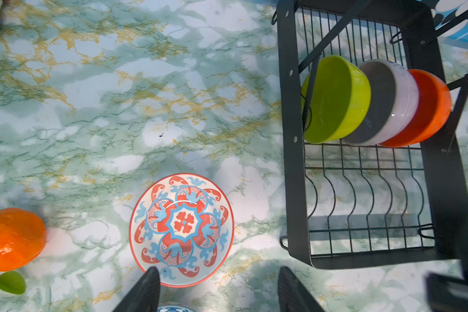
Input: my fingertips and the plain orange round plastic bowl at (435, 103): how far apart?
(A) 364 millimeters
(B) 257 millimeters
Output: A
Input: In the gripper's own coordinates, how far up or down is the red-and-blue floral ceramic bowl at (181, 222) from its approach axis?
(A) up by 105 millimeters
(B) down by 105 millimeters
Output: B
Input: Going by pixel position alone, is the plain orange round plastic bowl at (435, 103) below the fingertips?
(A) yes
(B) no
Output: B
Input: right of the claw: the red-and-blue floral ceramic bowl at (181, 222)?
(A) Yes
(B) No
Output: B
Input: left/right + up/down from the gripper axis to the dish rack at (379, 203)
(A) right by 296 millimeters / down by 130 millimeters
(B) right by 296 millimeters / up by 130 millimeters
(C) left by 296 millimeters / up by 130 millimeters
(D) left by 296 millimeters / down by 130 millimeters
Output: A
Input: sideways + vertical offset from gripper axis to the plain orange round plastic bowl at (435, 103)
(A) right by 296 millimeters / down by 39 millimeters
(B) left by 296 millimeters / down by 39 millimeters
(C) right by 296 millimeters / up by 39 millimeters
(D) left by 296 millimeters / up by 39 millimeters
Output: C
